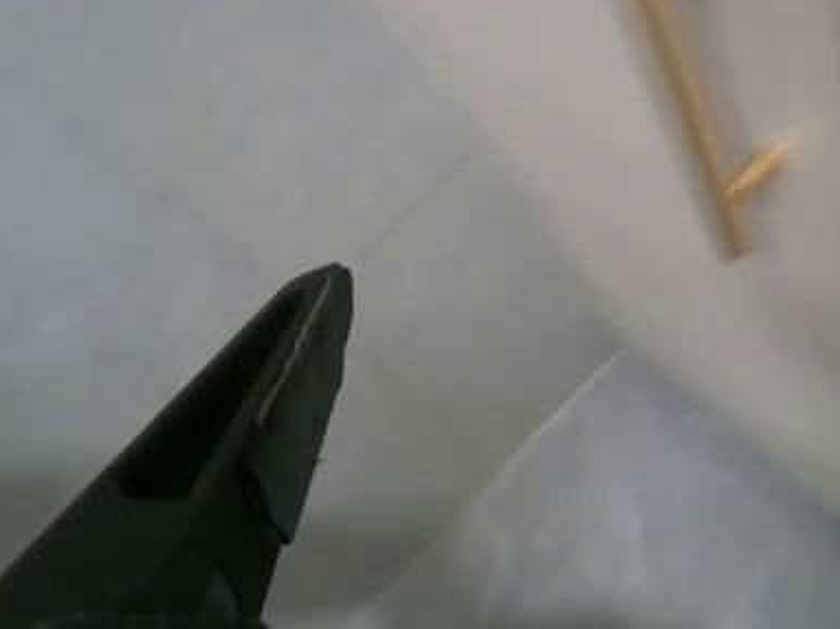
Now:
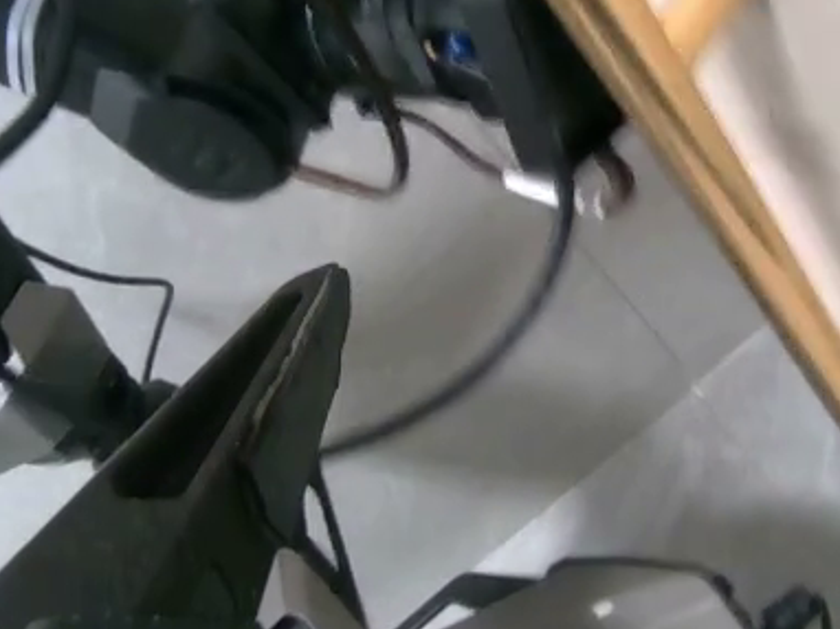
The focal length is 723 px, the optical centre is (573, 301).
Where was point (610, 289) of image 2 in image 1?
[401, 407]
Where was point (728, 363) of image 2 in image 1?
[532, 451]
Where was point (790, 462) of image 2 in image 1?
[598, 555]
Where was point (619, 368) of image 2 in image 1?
[420, 477]
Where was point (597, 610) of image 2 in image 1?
out of view
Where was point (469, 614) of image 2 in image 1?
out of view
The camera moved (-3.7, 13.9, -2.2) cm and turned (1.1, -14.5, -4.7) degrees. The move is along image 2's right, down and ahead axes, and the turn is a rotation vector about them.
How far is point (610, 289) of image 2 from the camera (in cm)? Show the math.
In image 1: (401, 407)
Lens distortion: small
Without the rotation = (401, 407) rotated by (-1.1, 14.5, 4.7) degrees = (578, 411)
Disparity in y = 411 − 289 = 122 px
Pixels from centre = 411 − 301 = 110 px
Depth = (focal length × move down − pixels from centre × move ahead) / disparity = (723 × 13.9 − 110 × (-2.2)) / 122 = (10049.7 − (-242)) / 122 = 10291.7 / 122 = 84.4 cm
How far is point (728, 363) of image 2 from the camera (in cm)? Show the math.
In image 1: (532, 451)
Lens distortion: small
Without the rotation = (532, 451) rotated by (-1.1, 14.5, 4.7) degrees = (704, 472)
Disparity in y = 472 − 363 = 109 px
Pixels from centre = 472 − 301 = 171 px
Depth = (focal length × move down − pixels from centre × move ahead) / disparity = (723 × 13.9 − 171 × (-2.2)) / 109 = (10049.7 − (-376.2)) / 109 = 10425.9 / 109 = 95.7 cm
